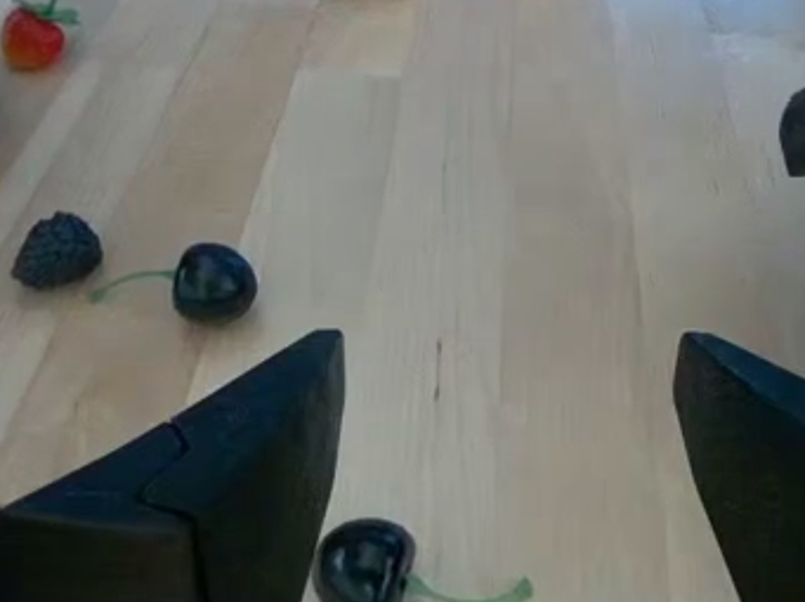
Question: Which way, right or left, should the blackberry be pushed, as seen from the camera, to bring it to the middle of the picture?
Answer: Right

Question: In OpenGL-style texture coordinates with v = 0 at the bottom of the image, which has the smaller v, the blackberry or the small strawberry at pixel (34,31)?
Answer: The blackberry

